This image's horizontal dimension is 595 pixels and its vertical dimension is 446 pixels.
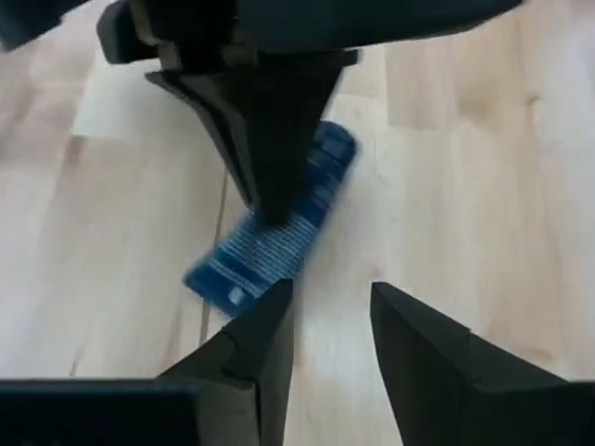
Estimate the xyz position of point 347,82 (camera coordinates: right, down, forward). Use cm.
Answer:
(3.0, -8.3, 23.8)

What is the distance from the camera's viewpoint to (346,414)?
171 mm

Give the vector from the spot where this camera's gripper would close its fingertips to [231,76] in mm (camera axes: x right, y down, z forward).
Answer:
(-30, -65, 14)

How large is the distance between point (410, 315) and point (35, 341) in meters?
0.169

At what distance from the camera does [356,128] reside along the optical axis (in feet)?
0.742

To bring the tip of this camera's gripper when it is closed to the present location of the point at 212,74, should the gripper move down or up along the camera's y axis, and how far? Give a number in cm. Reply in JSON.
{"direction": "up", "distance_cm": 6.7}

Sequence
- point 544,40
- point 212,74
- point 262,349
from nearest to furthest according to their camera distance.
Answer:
point 262,349 < point 212,74 < point 544,40

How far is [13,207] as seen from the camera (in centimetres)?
19.6

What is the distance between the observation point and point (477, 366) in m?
0.062

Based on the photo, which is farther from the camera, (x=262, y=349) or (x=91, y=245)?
(x=91, y=245)

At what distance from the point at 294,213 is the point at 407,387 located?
10.9 cm

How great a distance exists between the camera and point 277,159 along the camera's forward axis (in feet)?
0.504

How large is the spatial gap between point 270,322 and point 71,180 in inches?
6.75

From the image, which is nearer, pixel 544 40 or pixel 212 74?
pixel 212 74

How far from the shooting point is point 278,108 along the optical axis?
140 mm

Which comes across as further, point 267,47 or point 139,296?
point 139,296

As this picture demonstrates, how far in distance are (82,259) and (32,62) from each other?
0.127m

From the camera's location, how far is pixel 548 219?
8.37 inches

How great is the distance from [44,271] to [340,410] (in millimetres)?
149

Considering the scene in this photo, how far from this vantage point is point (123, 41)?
6.94 inches

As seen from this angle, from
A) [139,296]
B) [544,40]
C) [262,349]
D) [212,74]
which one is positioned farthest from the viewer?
[544,40]

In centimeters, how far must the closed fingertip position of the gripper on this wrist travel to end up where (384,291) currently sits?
1.7

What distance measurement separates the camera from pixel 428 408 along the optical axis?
0.232 feet

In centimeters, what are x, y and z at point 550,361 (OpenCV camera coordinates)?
(11.8, 6.4, 18.5)

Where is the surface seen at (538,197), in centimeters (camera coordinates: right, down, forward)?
(13.1, -1.4, 21.7)

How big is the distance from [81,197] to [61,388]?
0.189 metres

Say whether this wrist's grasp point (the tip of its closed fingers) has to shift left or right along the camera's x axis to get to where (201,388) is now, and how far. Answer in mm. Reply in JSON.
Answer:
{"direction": "left", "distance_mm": 19}
